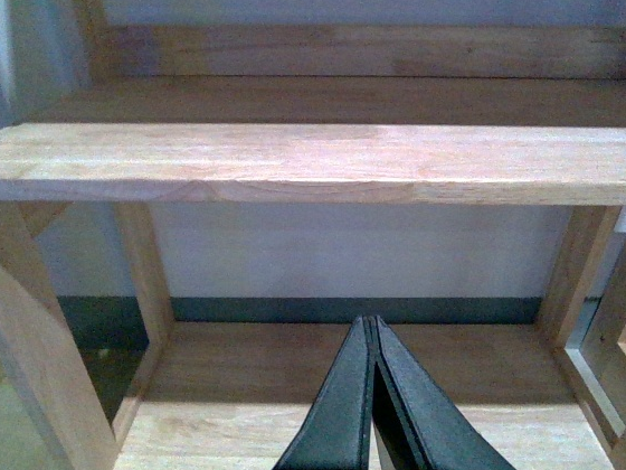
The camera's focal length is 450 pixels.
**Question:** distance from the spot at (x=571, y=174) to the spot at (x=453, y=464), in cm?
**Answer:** 29.6 centimetres

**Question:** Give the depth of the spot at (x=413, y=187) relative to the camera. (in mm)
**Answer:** 290 millimetres

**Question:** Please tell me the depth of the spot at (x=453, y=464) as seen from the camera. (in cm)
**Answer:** 6.0 centimetres

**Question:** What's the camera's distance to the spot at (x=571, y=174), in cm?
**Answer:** 29.9 centimetres

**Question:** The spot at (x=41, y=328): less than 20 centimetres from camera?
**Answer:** Nope

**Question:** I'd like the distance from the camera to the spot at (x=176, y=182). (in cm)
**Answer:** 29.8 centimetres

